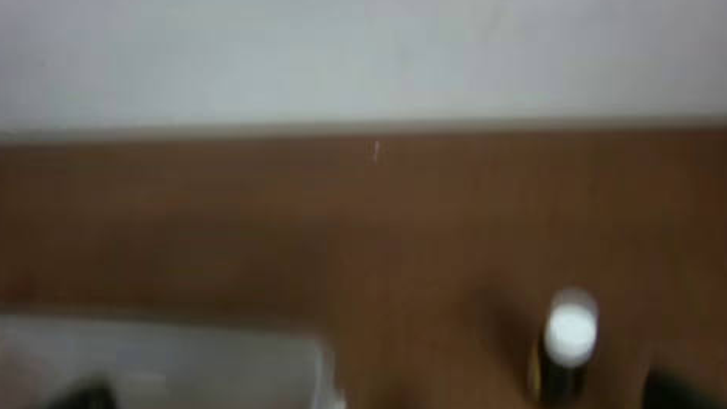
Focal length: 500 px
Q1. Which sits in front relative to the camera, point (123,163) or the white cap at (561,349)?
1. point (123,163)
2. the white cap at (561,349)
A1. 2. the white cap at (561,349)

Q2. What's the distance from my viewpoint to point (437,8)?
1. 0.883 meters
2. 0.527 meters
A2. 2. 0.527 meters

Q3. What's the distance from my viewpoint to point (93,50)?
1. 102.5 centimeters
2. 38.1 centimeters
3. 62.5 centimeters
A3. 3. 62.5 centimeters

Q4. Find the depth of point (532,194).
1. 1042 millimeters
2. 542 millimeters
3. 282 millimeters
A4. 2. 542 millimeters

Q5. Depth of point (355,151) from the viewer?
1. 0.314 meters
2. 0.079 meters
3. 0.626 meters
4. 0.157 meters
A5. 3. 0.626 meters

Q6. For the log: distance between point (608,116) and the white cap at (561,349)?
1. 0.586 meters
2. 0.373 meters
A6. 2. 0.373 meters

